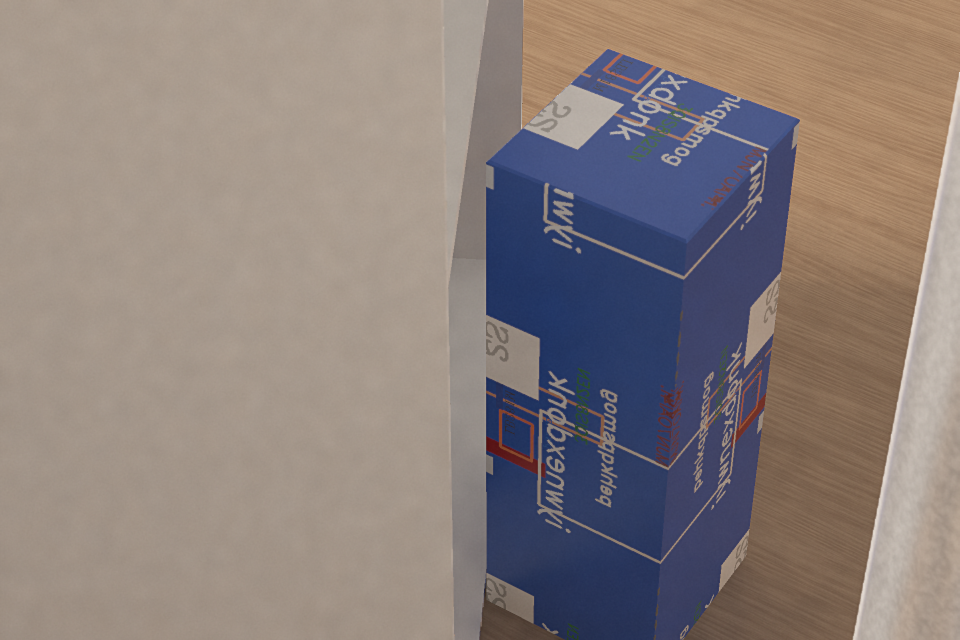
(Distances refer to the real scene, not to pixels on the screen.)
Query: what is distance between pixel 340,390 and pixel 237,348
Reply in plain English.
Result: About 0.029 meters, straight-line.
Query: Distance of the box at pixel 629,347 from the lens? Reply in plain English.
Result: 0.662 meters.
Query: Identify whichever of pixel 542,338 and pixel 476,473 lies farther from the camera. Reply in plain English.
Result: Pixel 476,473, by depth.
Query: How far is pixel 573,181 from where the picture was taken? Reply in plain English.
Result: 0.642 meters or so.
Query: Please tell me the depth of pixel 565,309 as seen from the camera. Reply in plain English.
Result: Close to 0.669 meters.
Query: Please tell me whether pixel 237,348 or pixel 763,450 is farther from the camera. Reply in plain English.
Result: Pixel 763,450 is more distant.
